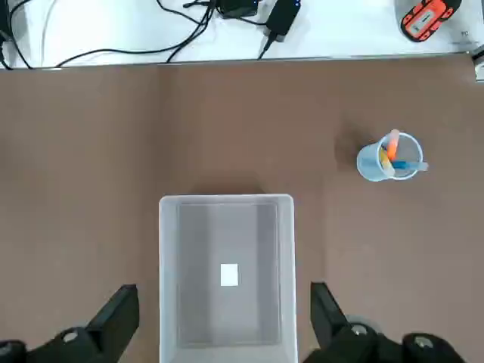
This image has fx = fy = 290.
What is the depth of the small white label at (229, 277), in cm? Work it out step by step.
Actual size: about 4.5 cm
Opposite edges: (229, 264), (229, 286)
Size in the image = 286 - 264 = 22 px
Distance = focal length * actual size / size in the image = 290 * 4.5 / 22 = 59.3 cm
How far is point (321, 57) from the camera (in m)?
0.656
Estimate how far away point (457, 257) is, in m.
0.626
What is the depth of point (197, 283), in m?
0.603
